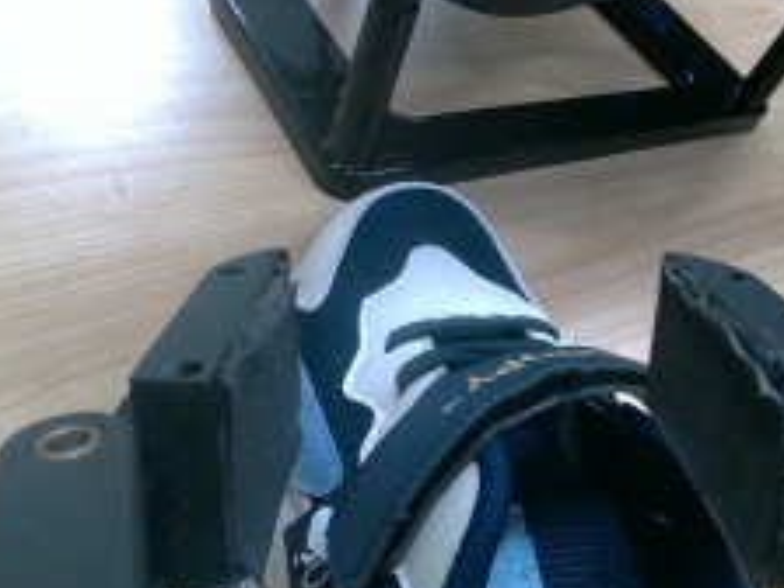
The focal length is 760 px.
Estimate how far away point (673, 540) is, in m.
0.15
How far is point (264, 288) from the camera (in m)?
0.10
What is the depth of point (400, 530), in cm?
12.9
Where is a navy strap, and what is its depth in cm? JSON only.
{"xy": [505, 386], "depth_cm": 13.8}
